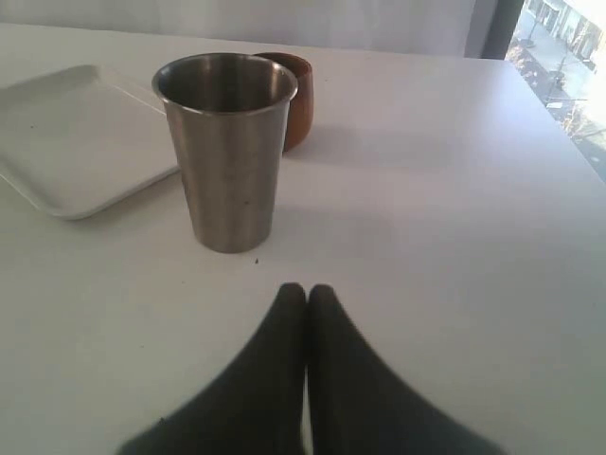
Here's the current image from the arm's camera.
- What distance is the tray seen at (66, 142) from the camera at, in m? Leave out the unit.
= 0.456
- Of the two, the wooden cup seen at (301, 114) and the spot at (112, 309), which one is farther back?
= wooden cup seen at (301, 114)
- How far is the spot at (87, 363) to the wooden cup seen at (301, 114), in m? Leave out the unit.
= 0.276
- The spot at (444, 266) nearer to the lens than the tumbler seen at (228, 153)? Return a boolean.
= false
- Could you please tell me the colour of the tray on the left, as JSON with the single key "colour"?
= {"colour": "white"}
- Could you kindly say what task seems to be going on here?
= Possibly reaching for a cup
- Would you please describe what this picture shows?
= A dark two-fingered gripper points across a pale tabletop towards a shiny metal tumbler, with a brown cup partly hidden behind it and a white tray to the left.
